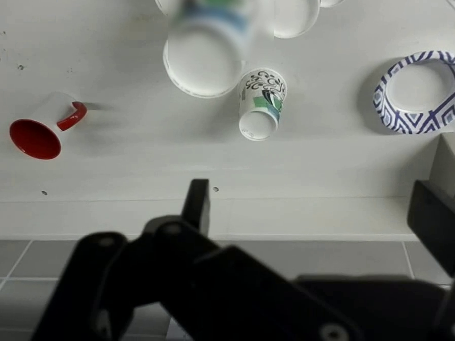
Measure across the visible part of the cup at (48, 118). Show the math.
Actual size ≈ 12.9 cm
Edges: (25, 153), (65, 94)
Size in pixels = sqrt((65 - 25)^2 + (153 - 94)^2) = 71 px
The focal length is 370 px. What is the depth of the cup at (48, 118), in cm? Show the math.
Depth = focal length * actual size / size in pixels = 370 * 12.9 / 71 = 67.2 cm
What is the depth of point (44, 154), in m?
0.671
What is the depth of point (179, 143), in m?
0.760
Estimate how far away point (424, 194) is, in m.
0.149
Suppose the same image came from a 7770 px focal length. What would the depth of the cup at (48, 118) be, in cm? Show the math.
Depth = focal length * actual size / size in pixels = 7770 * 12.9 / 71 = 1411.7 cm
